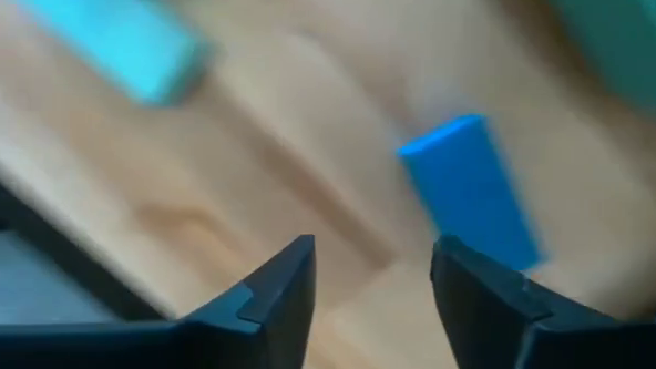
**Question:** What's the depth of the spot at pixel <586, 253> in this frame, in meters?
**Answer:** 0.145 meters

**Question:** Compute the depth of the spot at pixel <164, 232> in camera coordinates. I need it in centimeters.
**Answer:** 16.1 centimeters

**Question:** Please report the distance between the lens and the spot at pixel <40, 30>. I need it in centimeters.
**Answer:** 14.3 centimeters

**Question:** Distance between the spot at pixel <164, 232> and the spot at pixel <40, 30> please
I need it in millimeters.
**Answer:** 92 millimeters

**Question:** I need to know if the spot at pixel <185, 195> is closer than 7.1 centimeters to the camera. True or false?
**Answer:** false

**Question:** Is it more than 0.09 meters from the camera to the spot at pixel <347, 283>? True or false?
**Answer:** true

